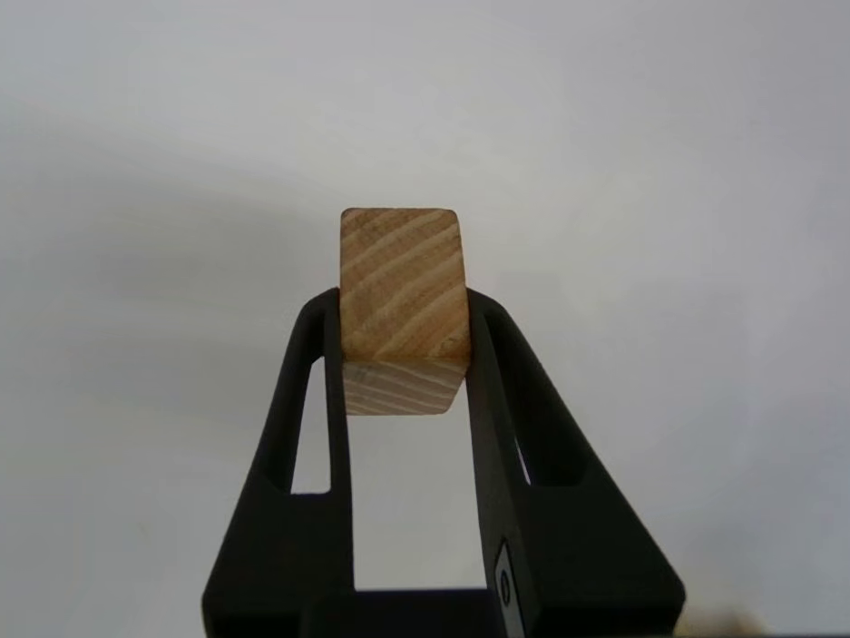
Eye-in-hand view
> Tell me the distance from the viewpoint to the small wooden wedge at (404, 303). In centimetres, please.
11.9 cm
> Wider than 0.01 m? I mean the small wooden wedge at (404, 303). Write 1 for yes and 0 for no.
1
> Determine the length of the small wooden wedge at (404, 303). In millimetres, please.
48 mm
